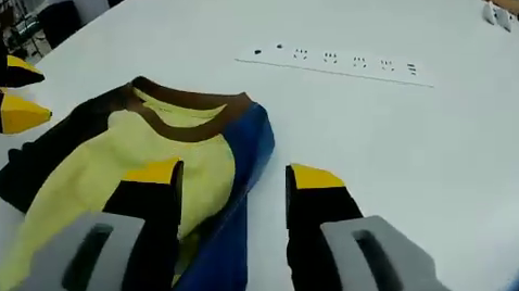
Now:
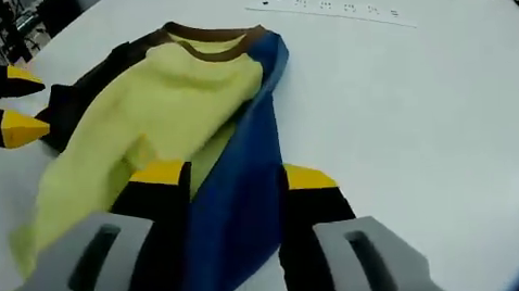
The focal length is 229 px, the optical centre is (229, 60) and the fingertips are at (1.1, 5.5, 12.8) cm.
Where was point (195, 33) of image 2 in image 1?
[168, 93]
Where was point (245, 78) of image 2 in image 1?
[214, 175]
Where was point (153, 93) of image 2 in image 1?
[108, 176]
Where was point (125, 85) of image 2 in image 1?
[81, 162]
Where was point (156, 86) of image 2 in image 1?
[112, 167]
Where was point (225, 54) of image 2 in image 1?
[198, 131]
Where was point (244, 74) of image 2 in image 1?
[214, 168]
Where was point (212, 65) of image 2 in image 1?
[179, 147]
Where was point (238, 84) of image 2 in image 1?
[208, 179]
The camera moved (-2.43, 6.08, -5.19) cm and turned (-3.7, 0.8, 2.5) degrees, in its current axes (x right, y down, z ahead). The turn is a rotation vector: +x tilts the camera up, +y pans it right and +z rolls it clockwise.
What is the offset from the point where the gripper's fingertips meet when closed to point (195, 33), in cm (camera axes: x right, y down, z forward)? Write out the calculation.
In image 1: (168, 93)
Lens distortion: small
Corrected for the turn = (168, 93) rotated by (3.7, -0.8, -2.5) degrees = (166, 81)
Disparity in y = 81 - 33 = 48 px
Pixels from centre = 81 - 60 = 21 px
Depth = (focal length * move down - pixels from centre * move ahead) / disparity = (229 * 6.08 - 21 * (-5.19)) / 48 = (1392.32 - (-108.99)) / 48 = 1501.31 / 48 = 31.3 cm
Right of the camera = (x - centre x) * depth / focal length = (195 - 229) * 31.3 / 229 = -4.6 cm
Down from the camera = (y - centre y) * depth / focal length = (33 - 60) * 31.3 / 229 = -3.7 cm
From the fingertips = (right, down, depth) - fingertips = (-4.6, -3.7, 31.3) - (1.1, 5.5, 12.8) = (-5.7, -9.2, 18.5) cm
If I closed now, would that point be between the fingertips? no
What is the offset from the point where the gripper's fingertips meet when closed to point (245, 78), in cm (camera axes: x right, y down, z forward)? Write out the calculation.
In image 1: (214, 175)
Lens distortion: too large to triangulate
Estimated depth: about 22.3 cm
Right of the camera = (x - centre x) * depth / focal length = (245 - 229) * 22.3 / 229 = 1.6 cm
Down from the camera = (y - centre y) * depth / focal length = (78 - 60) * 22.3 / 229 = 1.8 cm
From the fingertips = (right, down, depth) - fingertips = (1.6, 1.8, 22.3) - (1.1, 5.5, 12.8) = (0.5, -3.7, 9.5) cm
If I closed now, would that point be between the fingertips? no
